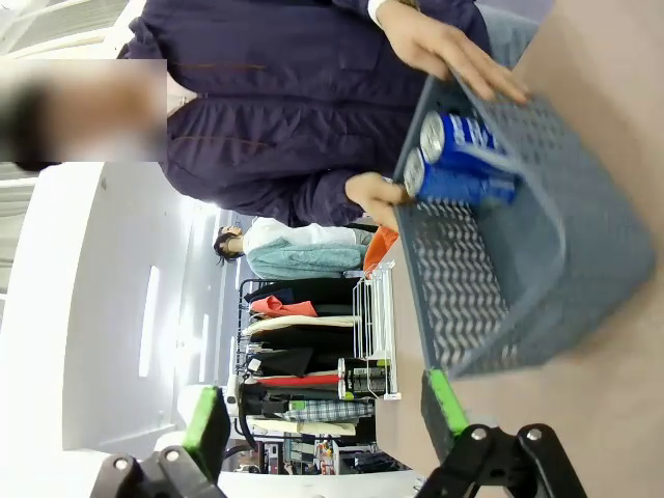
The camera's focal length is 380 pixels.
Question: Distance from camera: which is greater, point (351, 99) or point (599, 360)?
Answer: point (351, 99)

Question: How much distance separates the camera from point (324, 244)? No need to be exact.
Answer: 2.05 m

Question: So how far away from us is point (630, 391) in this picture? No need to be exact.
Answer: 0.24 m

